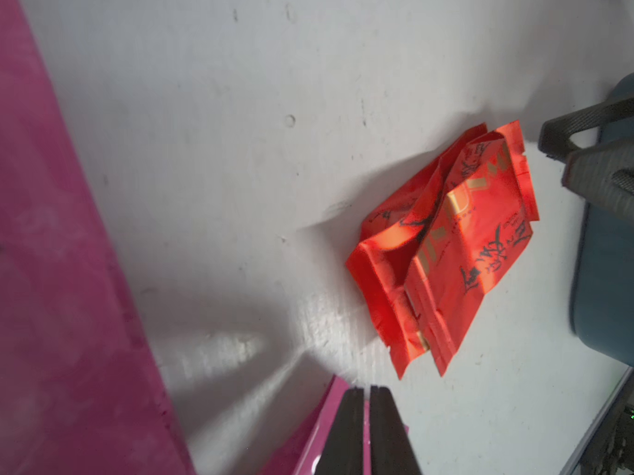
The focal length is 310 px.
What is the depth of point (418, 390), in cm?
15.3
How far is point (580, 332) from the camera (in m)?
0.26
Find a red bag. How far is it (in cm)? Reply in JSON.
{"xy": [444, 237], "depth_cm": 12.4}
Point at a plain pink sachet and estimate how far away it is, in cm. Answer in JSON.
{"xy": [21, 381], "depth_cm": 6.7}
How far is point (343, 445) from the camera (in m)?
0.07
